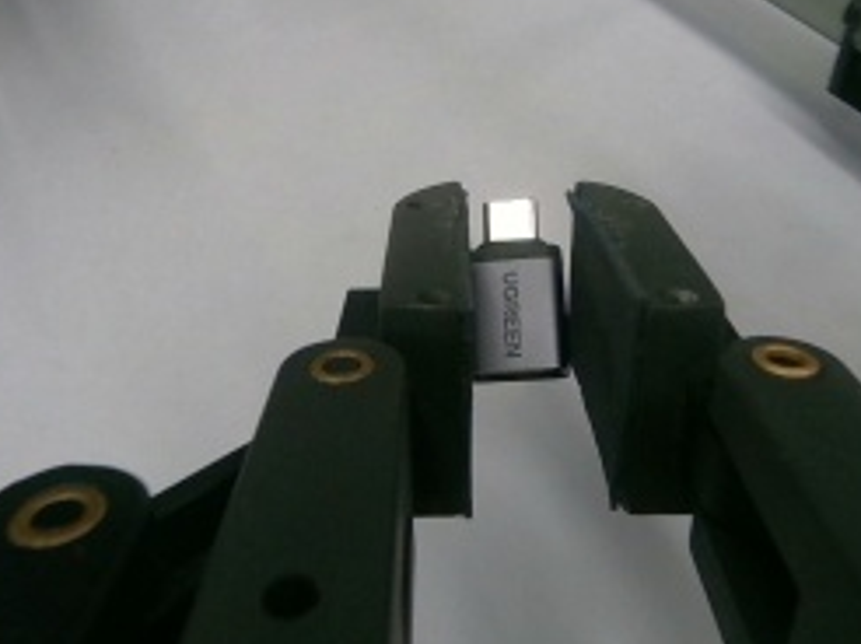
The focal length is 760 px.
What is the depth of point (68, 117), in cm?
21.1
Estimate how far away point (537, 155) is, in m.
0.159
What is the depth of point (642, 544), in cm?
12.4
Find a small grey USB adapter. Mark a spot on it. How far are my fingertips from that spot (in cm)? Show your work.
Where the fingertips would meet: at (524, 310), depth ≈ 11.2 cm
Small grey USB adapter: at (512, 260), depth ≈ 9.3 cm
Ahead = object depth - fingertip depth = 9.3 - 11.2 = -1.9 cm
Right of the fingertips ≈ -0.3 cm
Down from the fingertips ≈ -0.7 cm
Distance = √(ahead² + right² + down²) = √((-1.9)² + (-0.3)² + (-0.7)²) = 2.0 cm
